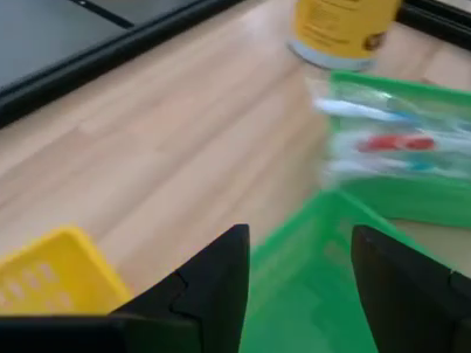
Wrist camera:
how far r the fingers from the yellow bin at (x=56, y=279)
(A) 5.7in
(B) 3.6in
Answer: (A)
